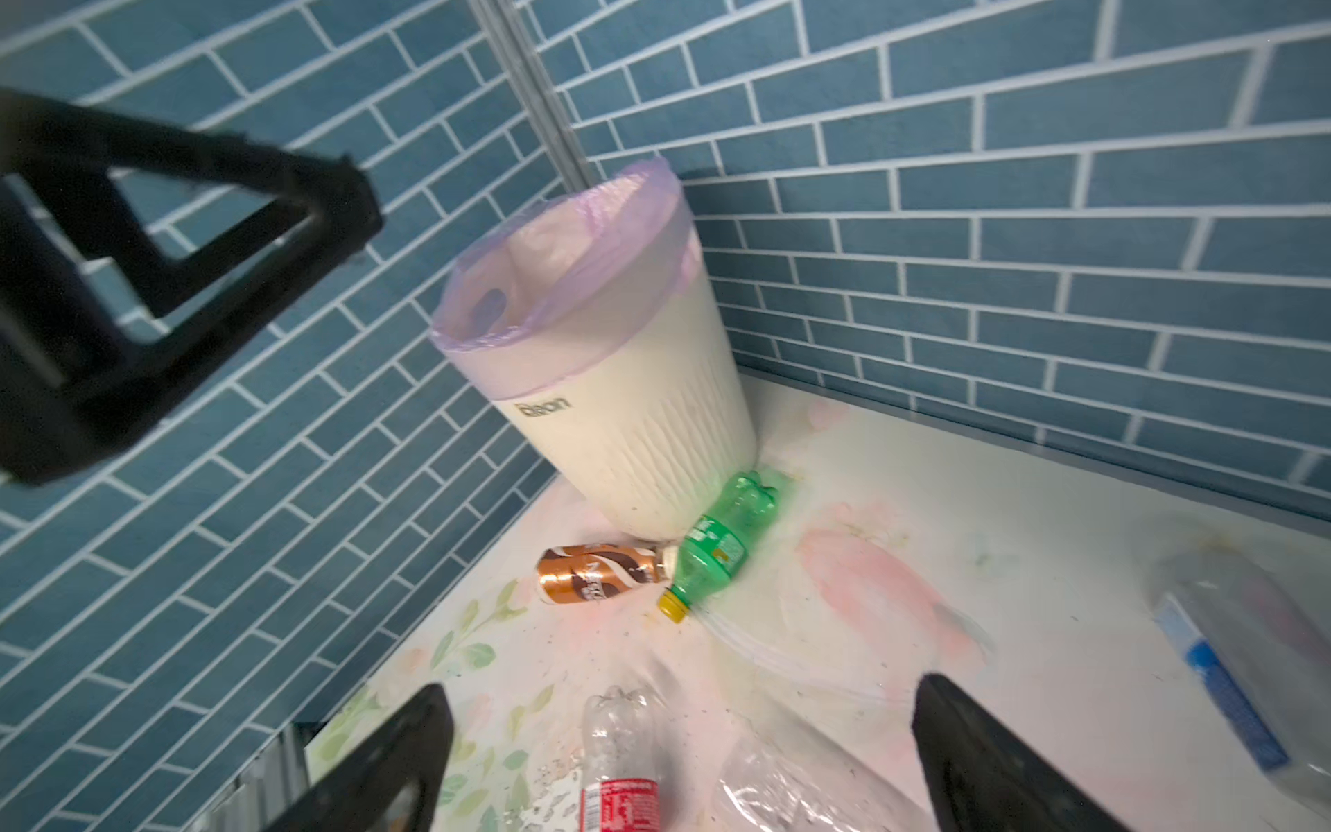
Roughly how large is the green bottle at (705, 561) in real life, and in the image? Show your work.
Actual size ≈ 15.5 cm
Edges: (667, 616), (760, 484)
Size in the image = √((760 − 667)² + (616 − 484)²) = 161 px
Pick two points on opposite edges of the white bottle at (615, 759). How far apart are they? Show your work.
Actual size ≈ 6.3 cm
Edges: (584, 759), (659, 759)
Size in the image = 659 − 584 = 75 px
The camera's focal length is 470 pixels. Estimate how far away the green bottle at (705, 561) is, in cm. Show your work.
Distance = focal length × actual size ÷ size in the image = 470 × 15.5 ÷ 161 = 45.2 cm
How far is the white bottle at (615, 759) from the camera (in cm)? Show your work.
Distance = focal length × actual size ÷ size in the image = 470 × 6.3 ÷ 75 = 39.5 cm
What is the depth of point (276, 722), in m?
0.60
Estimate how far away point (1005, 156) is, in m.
0.33
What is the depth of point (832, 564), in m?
0.46
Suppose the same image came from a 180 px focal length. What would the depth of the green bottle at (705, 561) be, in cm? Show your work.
Distance = focal length × actual size ÷ size in the image = 180 × 15.5 ÷ 161 = 17.3 cm
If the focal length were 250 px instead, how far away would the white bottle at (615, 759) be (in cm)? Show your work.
Distance = focal length × actual size ÷ size in the image = 250 × 6.3 ÷ 75 = 21.0 cm
